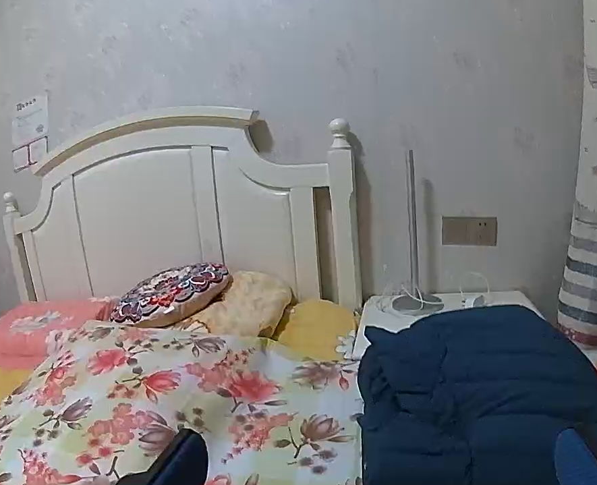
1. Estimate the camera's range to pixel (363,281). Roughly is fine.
135 cm
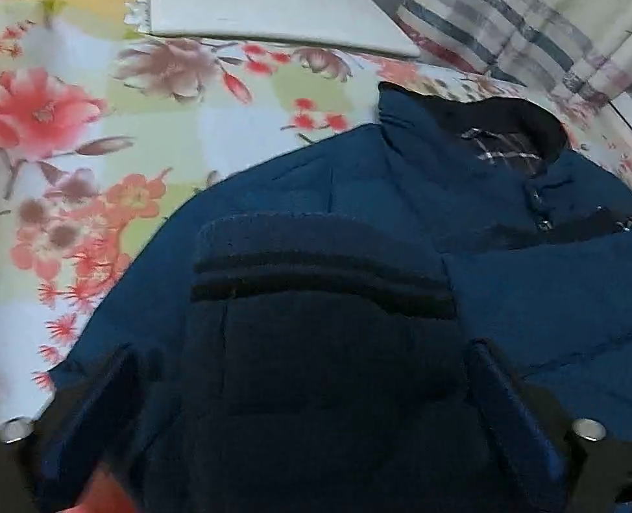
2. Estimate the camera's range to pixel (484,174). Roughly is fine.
25 cm
